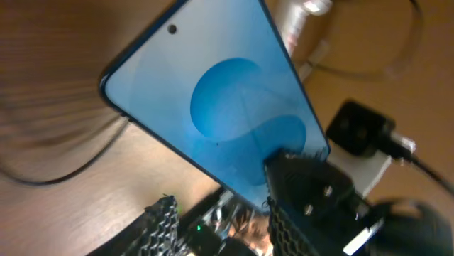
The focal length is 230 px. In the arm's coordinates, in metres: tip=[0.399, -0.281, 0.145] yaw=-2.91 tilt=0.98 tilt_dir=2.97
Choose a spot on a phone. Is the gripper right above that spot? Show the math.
Phone: at (201, 82)
Going straight down, the gripper lands at: (45, 80)
Offset right in the picture ≈ 0.025 m
Offset up in the picture ≈ 0.036 m
Picture right, in the arm's axes = (cos(yaw), sin(yaw)) = (cos(-2.91), sin(-2.91)) = (-0.973, -0.230)
Picture up, in the arm's axes = (-sin(yaw), cos(yaw)) = (0.230, -0.973)
Move = offset right · picture right + offset up · picture up = 0.025 · (-0.973, -0.230) + 0.036 · (0.230, -0.973) = (-0.016, -0.041) m
New position = tip + move = (0.399, -0.281) + (-0.016, -0.041) = (0.383, -0.322) m
Distance to move = √((-0.016)² + (-0.041)²) = 0.044 m
Lined up (within 0.02 m)? 0.044 ≥ 0.02, so no
